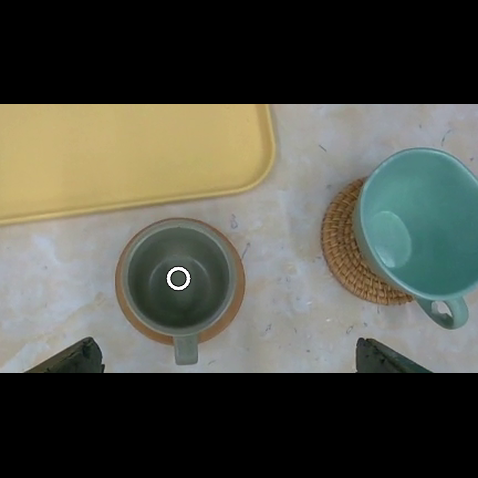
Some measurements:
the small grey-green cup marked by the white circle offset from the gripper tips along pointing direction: 0.118 m
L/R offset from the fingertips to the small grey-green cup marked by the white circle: Left: 0.035 m
